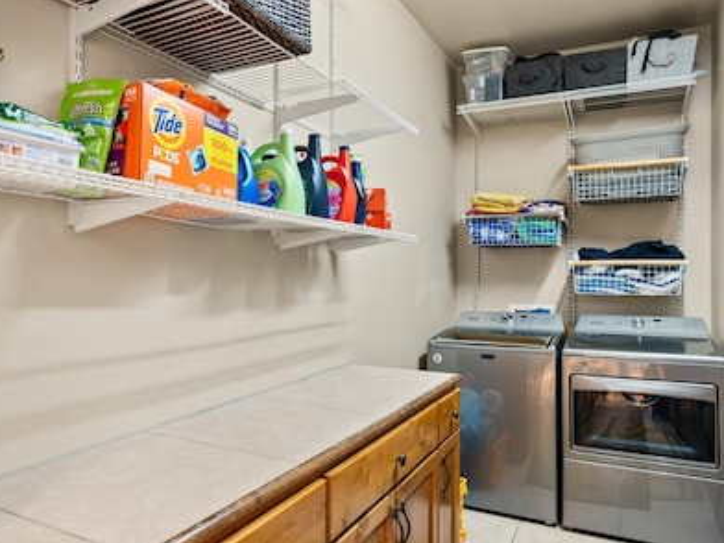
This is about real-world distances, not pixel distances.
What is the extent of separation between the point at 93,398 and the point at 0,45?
2.56 ft

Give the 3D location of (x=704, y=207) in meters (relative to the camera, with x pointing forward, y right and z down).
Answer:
(3.48, 1.95, -0.37)

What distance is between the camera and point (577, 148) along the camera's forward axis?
3671 millimetres

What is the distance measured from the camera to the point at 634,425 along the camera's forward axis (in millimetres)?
2930

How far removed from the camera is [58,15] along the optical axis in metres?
1.21

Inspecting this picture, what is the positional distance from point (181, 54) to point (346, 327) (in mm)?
1354

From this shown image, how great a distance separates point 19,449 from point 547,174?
346 cm

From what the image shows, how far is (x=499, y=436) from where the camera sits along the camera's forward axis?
3.08m

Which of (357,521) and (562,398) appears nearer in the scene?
(357,521)

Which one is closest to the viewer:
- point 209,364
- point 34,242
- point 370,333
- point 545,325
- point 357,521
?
point 34,242

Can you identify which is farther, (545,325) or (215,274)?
(545,325)

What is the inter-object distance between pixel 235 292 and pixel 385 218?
720mm

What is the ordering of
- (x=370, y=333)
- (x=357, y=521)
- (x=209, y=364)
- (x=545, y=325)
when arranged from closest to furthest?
(x=357, y=521) < (x=209, y=364) < (x=370, y=333) < (x=545, y=325)

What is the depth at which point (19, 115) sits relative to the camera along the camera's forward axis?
2.98 ft

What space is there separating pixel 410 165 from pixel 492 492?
182 centimetres

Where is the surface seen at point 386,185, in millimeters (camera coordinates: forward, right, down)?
(2927, 117, -435)

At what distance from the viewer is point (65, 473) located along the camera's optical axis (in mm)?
1088

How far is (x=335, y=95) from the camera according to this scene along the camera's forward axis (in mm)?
2127

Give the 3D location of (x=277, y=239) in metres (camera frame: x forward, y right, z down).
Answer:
(1.99, -0.30, -0.11)

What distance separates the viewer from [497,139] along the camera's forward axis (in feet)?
13.0

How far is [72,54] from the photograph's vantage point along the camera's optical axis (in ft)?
4.06

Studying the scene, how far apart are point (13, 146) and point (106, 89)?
12.8 inches

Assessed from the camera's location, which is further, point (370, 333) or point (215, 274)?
point (370, 333)
